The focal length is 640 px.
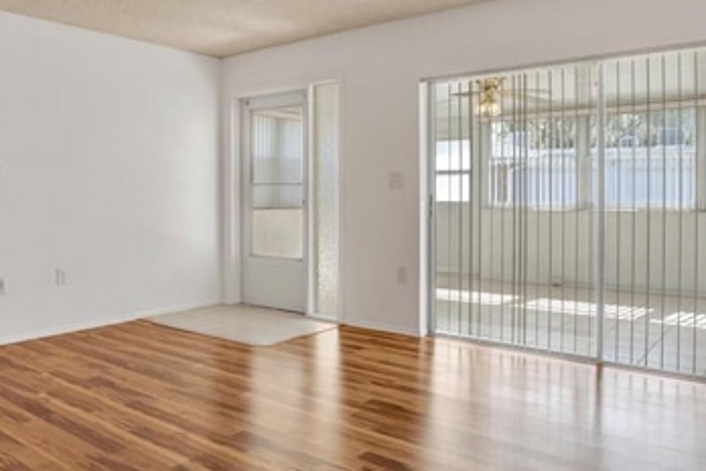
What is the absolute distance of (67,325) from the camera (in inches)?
203

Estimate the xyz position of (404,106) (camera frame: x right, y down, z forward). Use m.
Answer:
(0.40, -1.08, 5.42)

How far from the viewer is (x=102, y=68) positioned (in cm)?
536

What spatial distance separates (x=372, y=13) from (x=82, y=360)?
11.4 feet

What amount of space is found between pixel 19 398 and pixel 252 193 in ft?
11.6

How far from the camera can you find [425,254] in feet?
17.9

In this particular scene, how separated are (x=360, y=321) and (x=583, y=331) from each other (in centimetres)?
179

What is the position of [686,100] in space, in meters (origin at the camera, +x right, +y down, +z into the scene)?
(2.24, -0.94, 4.82)

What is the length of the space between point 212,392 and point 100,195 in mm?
2517

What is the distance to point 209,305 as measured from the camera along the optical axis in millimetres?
6563

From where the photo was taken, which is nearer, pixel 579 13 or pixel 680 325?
pixel 579 13

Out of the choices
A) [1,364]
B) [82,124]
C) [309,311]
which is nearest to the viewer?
[1,364]

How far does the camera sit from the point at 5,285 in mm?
4656

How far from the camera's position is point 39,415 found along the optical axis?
3226 millimetres

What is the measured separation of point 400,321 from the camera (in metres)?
5.57

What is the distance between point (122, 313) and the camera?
564 cm

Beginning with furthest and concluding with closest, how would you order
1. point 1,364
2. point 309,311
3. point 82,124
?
point 309,311 → point 82,124 → point 1,364

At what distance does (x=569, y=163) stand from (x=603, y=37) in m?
0.94

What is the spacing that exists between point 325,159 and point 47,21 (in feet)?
9.08

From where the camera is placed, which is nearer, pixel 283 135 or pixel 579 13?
pixel 579 13

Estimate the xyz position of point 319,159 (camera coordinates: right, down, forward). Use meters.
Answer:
(-0.34, -0.74, 6.12)

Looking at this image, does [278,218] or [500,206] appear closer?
[500,206]

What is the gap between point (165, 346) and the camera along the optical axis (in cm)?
482
